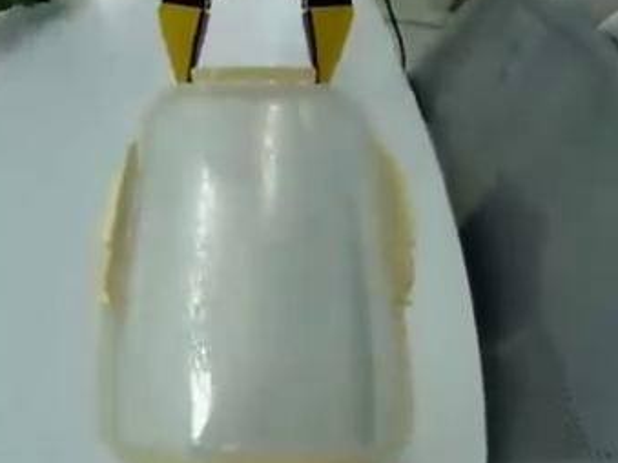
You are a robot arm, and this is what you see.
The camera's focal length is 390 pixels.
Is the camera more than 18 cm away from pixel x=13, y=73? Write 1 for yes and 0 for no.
1
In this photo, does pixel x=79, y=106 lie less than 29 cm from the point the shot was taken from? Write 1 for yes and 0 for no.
0
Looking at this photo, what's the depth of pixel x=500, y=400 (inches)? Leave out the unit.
9.3
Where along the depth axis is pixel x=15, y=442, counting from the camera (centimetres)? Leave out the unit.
19.3
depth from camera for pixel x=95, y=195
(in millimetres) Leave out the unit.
304
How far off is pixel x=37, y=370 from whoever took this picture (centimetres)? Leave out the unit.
22.4
